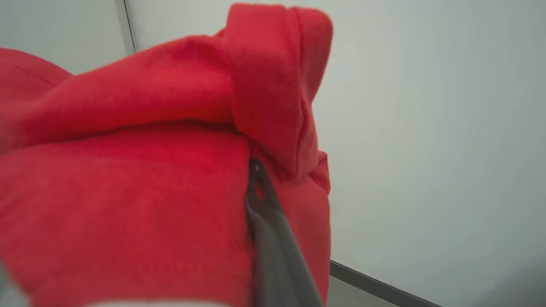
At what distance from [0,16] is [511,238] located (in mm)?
1074

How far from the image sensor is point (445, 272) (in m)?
0.524

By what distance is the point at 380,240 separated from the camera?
580 millimetres

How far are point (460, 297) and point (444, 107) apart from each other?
385 millimetres

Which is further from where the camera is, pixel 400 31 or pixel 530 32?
pixel 400 31

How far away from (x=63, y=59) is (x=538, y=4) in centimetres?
91.9

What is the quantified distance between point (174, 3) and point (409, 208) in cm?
70.7

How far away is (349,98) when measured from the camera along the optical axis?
0.502 metres

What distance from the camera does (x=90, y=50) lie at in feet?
2.233

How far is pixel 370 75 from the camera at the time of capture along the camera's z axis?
0.467m

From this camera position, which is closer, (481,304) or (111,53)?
(481,304)

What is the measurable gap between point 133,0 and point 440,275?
1.012 meters

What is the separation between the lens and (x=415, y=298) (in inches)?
22.95

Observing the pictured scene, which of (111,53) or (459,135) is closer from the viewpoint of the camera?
(459,135)

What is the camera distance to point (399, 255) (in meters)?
0.568

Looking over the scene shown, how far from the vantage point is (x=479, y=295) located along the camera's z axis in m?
0.503

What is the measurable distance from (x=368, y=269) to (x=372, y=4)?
0.552 meters

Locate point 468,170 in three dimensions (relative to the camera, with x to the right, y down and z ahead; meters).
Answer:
(0.313, 0.027, 0.437)

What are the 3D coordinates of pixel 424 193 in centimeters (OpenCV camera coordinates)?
(27.3, 7.2, 49.0)

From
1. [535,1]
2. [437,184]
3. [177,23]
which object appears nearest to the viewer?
[535,1]

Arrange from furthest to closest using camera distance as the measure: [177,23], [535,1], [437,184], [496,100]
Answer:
[177,23] → [437,184] → [496,100] → [535,1]

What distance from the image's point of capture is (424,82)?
426 millimetres

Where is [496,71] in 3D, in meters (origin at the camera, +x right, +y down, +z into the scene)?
(0.304, -0.112, 0.371)
